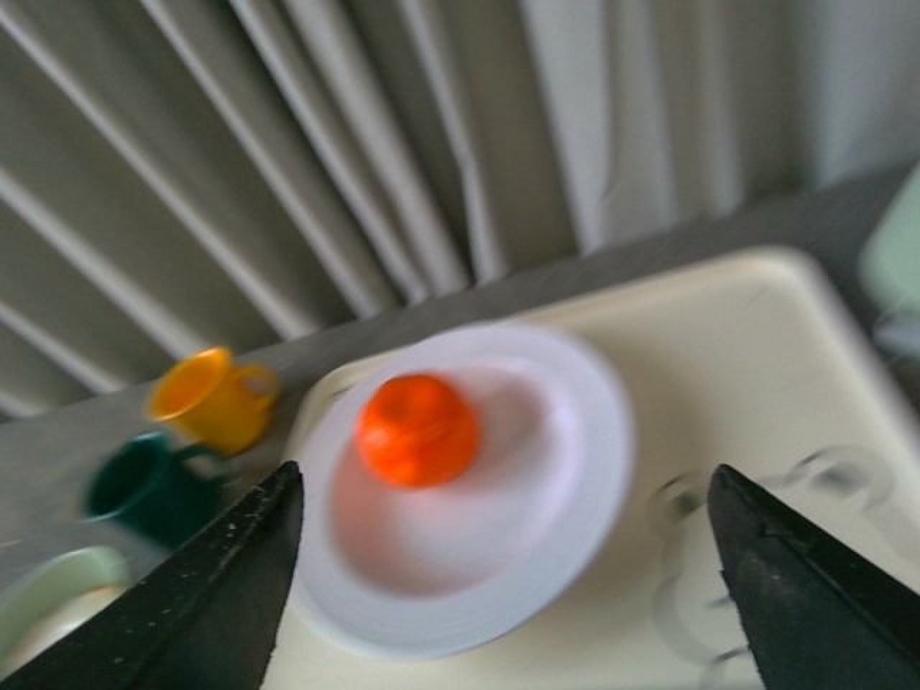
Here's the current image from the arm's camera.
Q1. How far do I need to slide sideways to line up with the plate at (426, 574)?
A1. 2.8 centimetres to the left

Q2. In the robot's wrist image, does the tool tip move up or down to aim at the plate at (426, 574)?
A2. Down

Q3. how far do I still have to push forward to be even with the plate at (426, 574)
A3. Approx. 14.7 centimetres

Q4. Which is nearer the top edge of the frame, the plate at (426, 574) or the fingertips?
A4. The fingertips

